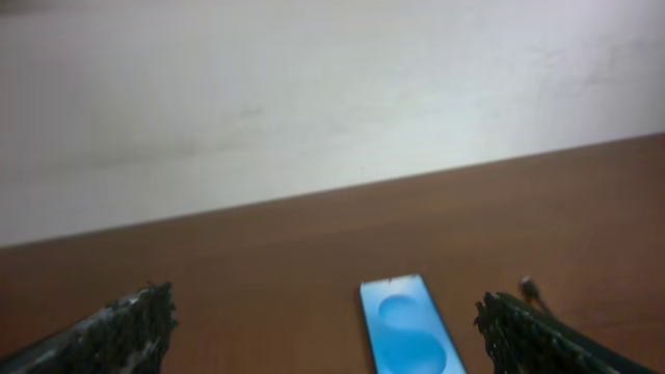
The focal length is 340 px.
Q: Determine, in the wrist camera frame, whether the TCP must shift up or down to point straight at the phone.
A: Down.
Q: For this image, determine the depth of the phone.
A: Around 0.311 m.
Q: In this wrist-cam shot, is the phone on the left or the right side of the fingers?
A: Right.
